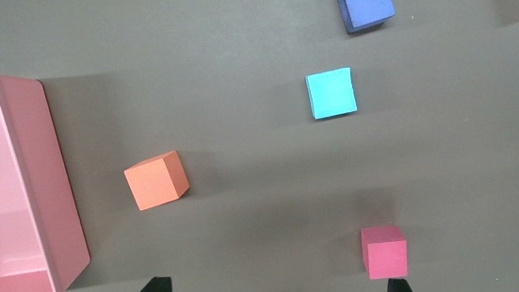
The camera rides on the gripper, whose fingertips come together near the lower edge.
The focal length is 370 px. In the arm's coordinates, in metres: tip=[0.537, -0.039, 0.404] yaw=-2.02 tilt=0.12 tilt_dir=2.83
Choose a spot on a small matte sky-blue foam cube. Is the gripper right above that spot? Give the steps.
Small matte sky-blue foam cube: pixel (330, 88)
Going straight down, the gripper lands at: (293, 133)
Gap right in the image ~ 0.053 m
Gap up in the image ~ 0.071 m
Image right, in the arm's axes = (cos(yaw), sin(yaw)) = (cos(-2.02), sin(-2.02)) = (-0.434, -0.901)
Image up, in the arm's axes = (-sin(yaw), cos(yaw)) = (0.901, -0.434)
Move = gap right * image right + gap up * image up = 0.053 * (-0.434, -0.901) + 0.071 * (0.901, -0.434) = (0.041, -0.079) m
New position = tip + move = (0.537, -0.039) + (0.041, -0.079) = (0.578, -0.118) m
Length of the move = sqrt(0.041**2 + (-0.079)**2) = 0.089 m
Lined up (within 0.02 m)? 0.089 >= 0.02, so no
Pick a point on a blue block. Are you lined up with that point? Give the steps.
Blue block: pixel (364, 3)
Going straight down, the gripper lands at: (293, 133)
Gap right in the image ~ 0.100 m
Gap up in the image ~ 0.180 m
Image right, in the arm's axes = (cos(yaw), sin(yaw)) = (cos(-2.02), sin(-2.02)) = (-0.434, -0.901)
Image up, in the arm's axes = (-sin(yaw), cos(yaw)) = (0.901, -0.434)
Move = gap right * image right + gap up * image up = 0.100 * (-0.434, -0.901) + 0.180 * (0.901, -0.434) = (0.119, -0.168) m
New position = tip + move = (0.537, -0.039) + (0.119, -0.168) = (0.656, -0.207) m
Length of the move = sqrt(0.119**2 + (-0.168)**2) = 0.206 m
Lined up (within 0.02 m)? 0.206 >= 0.02, so no
